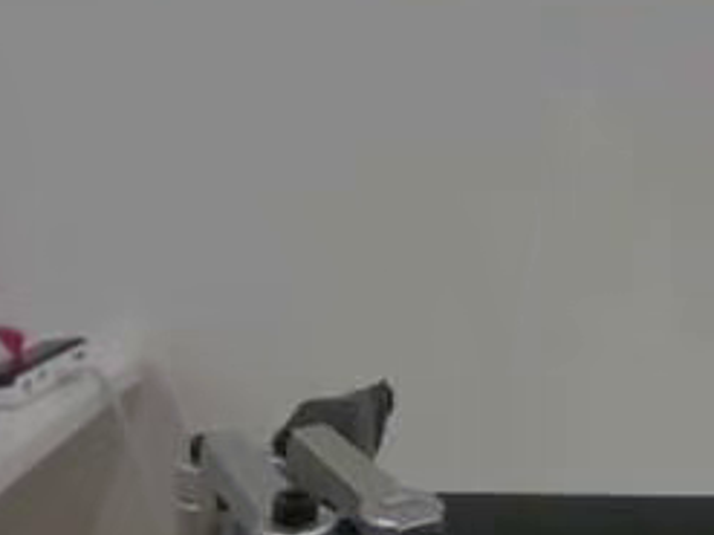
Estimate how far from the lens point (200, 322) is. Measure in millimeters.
750
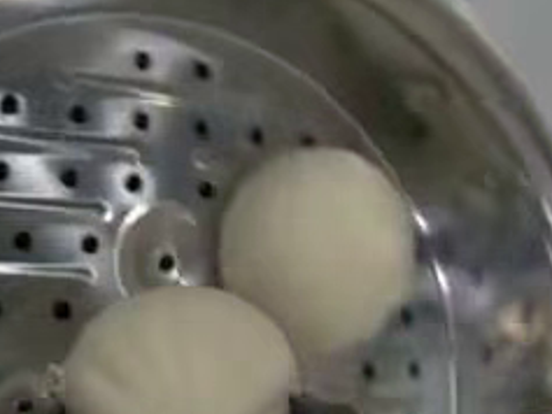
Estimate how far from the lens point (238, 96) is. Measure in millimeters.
308
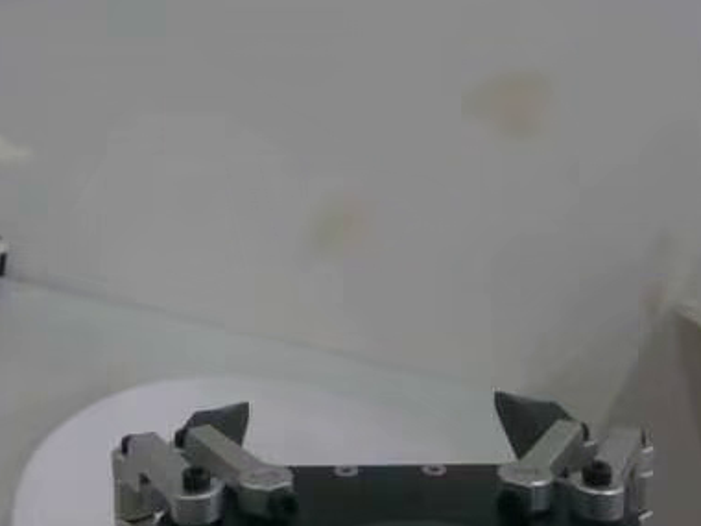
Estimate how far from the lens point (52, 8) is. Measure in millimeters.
632
